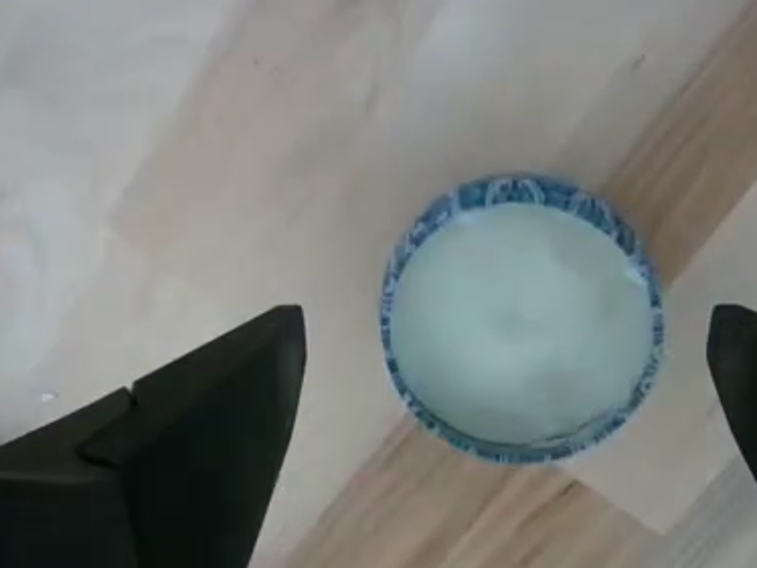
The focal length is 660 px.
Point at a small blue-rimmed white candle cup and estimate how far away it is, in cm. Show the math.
Position in the image: (521, 320)
Opposite edges: (522, 178), (522, 461)
Size in pixels = 461 - 178 = 283 px
Real size ≈ 6.5 cm
Distance = focal length * real size / size in pixels = 660 * 6.5 / 283 = 15.2 cm
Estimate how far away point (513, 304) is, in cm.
15.0
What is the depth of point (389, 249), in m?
0.18
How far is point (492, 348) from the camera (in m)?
0.15
